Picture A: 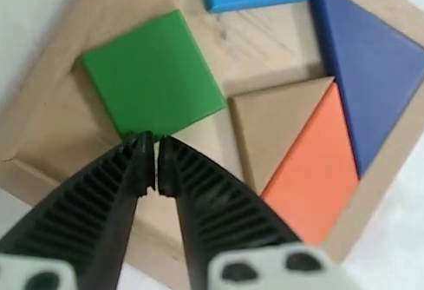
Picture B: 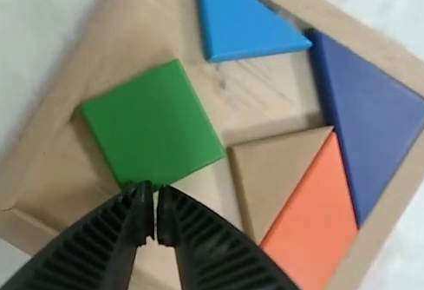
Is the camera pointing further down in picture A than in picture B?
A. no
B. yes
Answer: B. yes
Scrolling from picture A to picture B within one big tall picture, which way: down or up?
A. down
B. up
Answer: B. up
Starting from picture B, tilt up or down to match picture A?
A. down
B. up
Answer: A. down
